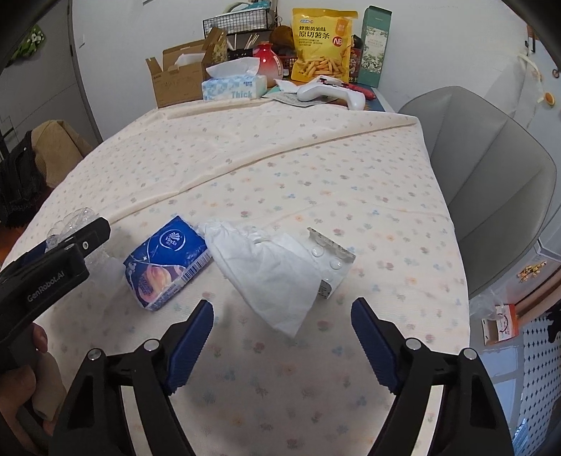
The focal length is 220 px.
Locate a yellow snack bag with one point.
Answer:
(322, 44)

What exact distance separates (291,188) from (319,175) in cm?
4.2

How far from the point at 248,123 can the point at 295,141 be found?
0.351ft

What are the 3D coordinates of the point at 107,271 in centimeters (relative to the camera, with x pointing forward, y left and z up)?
(12.6, 13.2, -3.0)

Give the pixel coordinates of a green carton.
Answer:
(376,46)

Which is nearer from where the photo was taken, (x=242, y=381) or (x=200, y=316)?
(x=200, y=316)

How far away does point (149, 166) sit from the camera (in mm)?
278

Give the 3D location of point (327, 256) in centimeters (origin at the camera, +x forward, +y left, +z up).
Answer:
(16.6, -3.6, -2.2)

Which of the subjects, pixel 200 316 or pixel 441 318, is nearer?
pixel 200 316

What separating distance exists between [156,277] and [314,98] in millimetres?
480

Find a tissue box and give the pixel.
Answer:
(233,85)

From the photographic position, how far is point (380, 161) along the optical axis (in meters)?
0.280

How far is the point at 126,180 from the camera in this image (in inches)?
10.24

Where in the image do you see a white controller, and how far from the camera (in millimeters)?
(328,92), 417 millimeters

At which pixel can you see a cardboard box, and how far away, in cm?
[178,76], 43.0 cm

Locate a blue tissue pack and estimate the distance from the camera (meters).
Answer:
(167,262), 0.154 meters

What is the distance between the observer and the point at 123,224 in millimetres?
205

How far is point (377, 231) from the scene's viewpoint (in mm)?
197

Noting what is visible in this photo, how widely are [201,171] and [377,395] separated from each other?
0.282 meters

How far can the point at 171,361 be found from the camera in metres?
0.061

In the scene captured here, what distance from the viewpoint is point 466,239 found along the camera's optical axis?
377 mm

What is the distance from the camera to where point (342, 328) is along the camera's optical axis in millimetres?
140

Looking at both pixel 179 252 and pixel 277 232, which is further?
pixel 277 232
